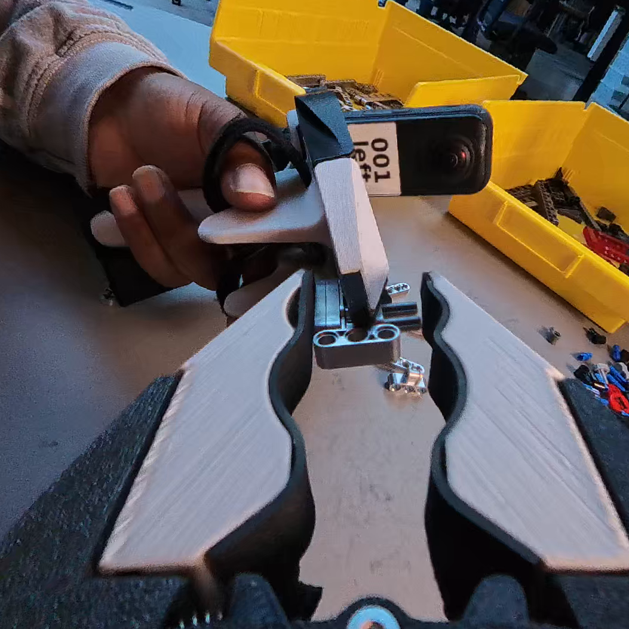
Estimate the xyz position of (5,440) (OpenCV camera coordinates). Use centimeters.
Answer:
(-11.6, 4.9, 20.0)

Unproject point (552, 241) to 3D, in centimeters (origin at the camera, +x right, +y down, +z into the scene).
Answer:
(19.6, -6.0, 37.1)

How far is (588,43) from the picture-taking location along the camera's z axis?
4.651 metres

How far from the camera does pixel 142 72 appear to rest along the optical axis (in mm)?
236

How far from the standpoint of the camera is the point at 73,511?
73 millimetres

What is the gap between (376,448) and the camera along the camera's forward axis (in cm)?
23.7

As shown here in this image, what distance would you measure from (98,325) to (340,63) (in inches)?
19.91

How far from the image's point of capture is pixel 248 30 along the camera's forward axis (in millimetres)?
489

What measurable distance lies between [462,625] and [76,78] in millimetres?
271

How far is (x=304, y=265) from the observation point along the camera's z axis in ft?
0.670

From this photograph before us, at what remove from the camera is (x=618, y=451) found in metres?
0.073

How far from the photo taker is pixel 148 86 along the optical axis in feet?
0.751

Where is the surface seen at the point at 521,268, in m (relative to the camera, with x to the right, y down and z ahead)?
(0.191, -0.042, 0.418)

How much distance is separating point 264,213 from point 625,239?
50.5cm

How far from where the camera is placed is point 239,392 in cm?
9.2
